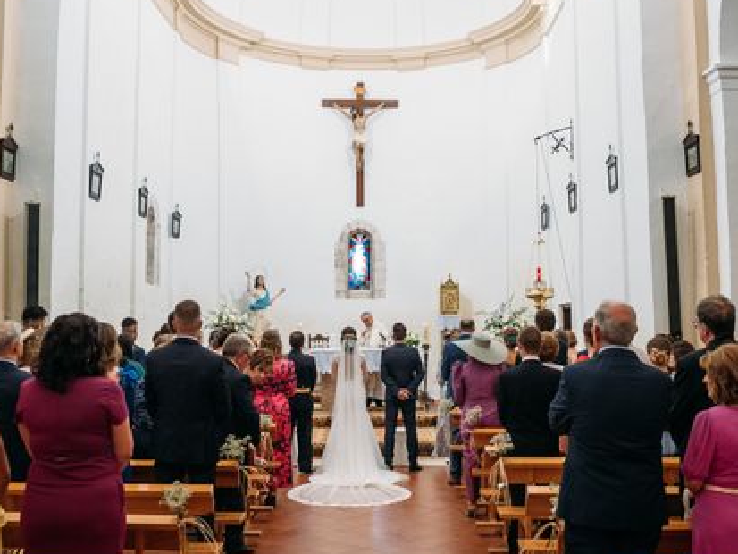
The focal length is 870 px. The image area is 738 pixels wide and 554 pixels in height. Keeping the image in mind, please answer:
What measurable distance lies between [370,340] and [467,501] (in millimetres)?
7431

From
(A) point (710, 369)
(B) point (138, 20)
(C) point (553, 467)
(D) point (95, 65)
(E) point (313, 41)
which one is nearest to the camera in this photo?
(A) point (710, 369)

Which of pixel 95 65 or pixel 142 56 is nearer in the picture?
pixel 95 65

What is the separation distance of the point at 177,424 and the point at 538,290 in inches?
306

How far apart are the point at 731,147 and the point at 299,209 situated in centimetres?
1031

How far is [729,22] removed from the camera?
787 centimetres

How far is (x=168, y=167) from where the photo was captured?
13.6m

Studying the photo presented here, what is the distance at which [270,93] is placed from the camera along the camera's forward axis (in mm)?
17007

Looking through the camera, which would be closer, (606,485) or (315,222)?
(606,485)

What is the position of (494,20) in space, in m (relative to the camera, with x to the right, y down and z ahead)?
(2.43, -4.99, 16.91)

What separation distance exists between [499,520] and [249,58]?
473 inches

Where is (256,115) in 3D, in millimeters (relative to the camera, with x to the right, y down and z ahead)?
(-2195, -3150, 16853)

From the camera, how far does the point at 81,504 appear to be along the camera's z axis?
3.50 m

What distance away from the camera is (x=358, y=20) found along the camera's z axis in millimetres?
17429

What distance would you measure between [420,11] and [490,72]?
77.1 inches

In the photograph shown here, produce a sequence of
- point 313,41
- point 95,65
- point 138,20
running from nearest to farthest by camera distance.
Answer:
point 95,65 → point 138,20 → point 313,41

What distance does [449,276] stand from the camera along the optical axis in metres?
16.7

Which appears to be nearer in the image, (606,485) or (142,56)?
(606,485)

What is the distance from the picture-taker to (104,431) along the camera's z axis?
11.4 feet

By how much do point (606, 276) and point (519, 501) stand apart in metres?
4.54

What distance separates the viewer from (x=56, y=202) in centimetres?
854

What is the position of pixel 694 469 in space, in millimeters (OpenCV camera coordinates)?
(1335, 788, 3638)

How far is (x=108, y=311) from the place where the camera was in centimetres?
1048
